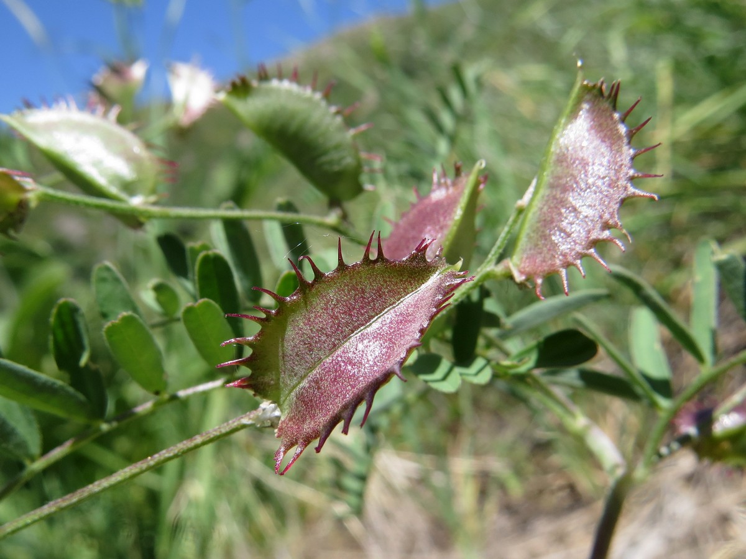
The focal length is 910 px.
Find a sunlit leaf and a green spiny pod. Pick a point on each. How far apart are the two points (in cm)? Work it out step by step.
Sunlit leaf: pixel (659, 310), depth ≈ 8.1 cm
Green spiny pod: pixel (299, 130), depth ≈ 7.7 cm
Gap across the image ≈ 3.5 cm
Depth gap = 8.1 − 7.7 = 0.4 cm
Total distance = √(gap across the image² + depth gap²) = √(3.5² + 0.4²) = 3.5 cm
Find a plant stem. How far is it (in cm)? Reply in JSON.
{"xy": [188, 211], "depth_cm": 7.4}
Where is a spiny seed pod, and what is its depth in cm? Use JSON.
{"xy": [342, 340], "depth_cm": 5.8}
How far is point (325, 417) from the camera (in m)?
0.056
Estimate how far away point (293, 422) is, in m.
0.058
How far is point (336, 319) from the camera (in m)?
0.058
